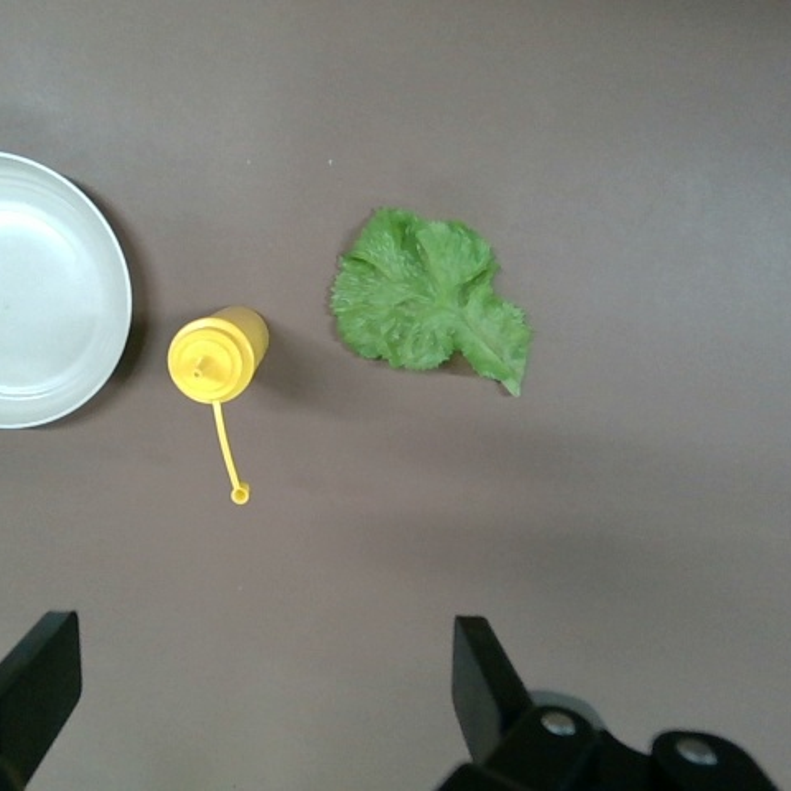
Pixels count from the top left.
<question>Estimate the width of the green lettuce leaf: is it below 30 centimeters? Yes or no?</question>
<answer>Yes</answer>
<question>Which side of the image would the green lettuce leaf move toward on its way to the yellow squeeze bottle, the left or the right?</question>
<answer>left</answer>
